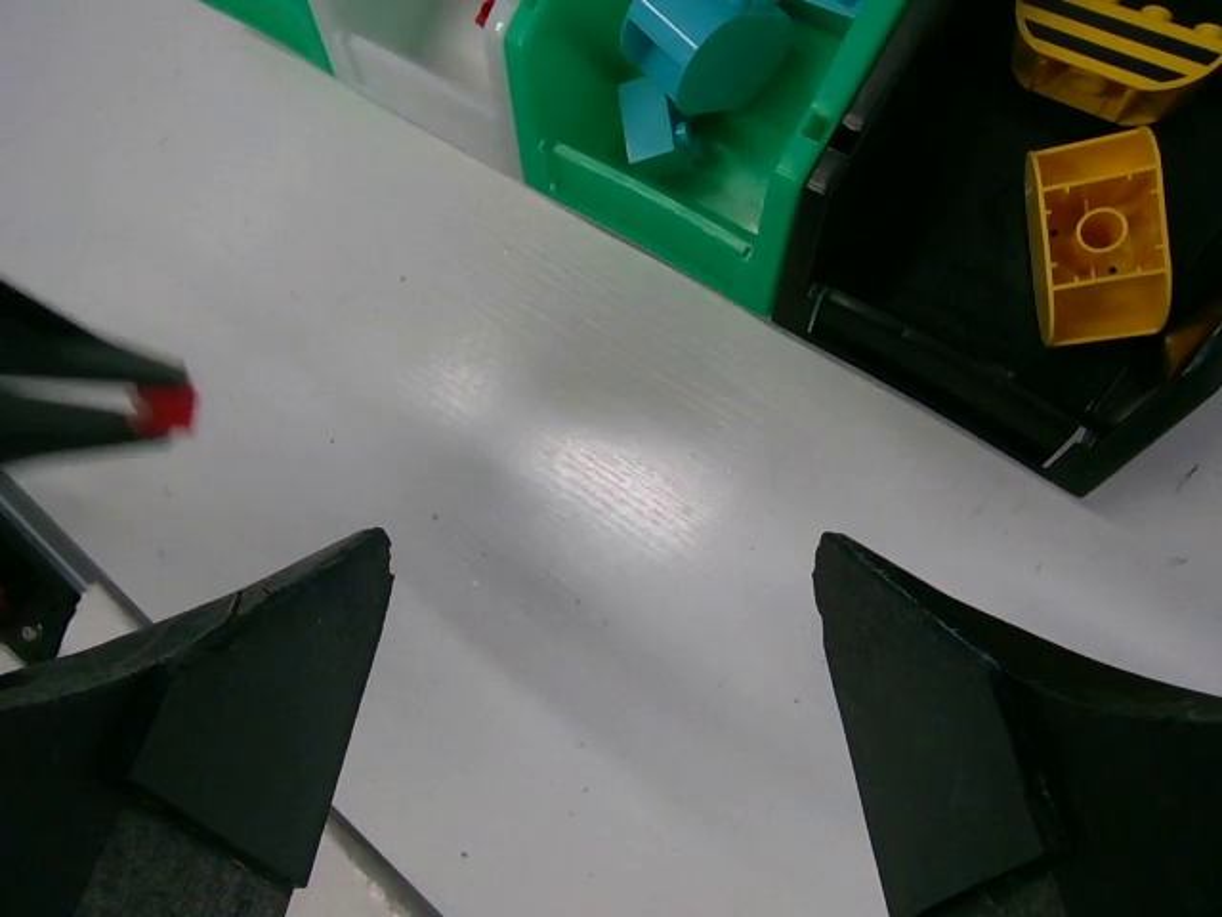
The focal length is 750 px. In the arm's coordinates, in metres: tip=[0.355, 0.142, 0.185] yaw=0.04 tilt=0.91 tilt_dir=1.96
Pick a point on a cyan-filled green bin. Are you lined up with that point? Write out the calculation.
Cyan-filled green bin: pixel (718, 220)
Spot straight below the gripper: (791, 486)
Gap right in the image ≈ -0.018 m
Gap up in the image ≈ 0.099 m
Image right, in the arm's axes = (cos(yaw), sin(yaw)) = (cos(0.04), sin(0.04)) = (0.999, 0.040)
Image up, in the arm's axes = (-sin(yaw), cos(yaw)) = (-0.040, 0.999)
Move = gap right × image right + gap up × image up = -0.018 × (0.999, 0.040) + 0.099 × (-0.040, 0.999) = (-0.022, 0.098) m
Target = tip + move = (0.355, 0.142) + (-0.022, 0.098) = (0.333, 0.240) m
Distance to move = √((-0.022)² + 0.098²) = 0.100 m
Lined up (within 0.02 m)? 0.100 ≥ 0.02, so no
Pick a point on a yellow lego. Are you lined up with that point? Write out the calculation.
Yellow lego: pixel (1096, 211)
Spot straight below the gripper: (791, 486)
Gap right in the image ≈ 0.101 m
Gap up in the image ≈ 0.088 m
Image right, in the arm's axes = (cos(yaw), sin(yaw)) = (cos(0.04), sin(0.04)) = (0.999, 0.040)
Image up, in the arm's axes = (-sin(yaw), cos(yaw)) = (-0.040, 0.999)
Move = gap right × image right + gap up × image up = 0.101 × (0.999, 0.040) + 0.088 × (-0.040, 0.999) = (0.097, 0.092) m
Target = tip + move = (0.355, 0.142) + (0.097, 0.092) = (0.452, 0.234) m
Distance to move = √(0.097² + 0.092²) = 0.134 m
Lined up (within 0.02 m)? 0.134 ≥ 0.02, so no
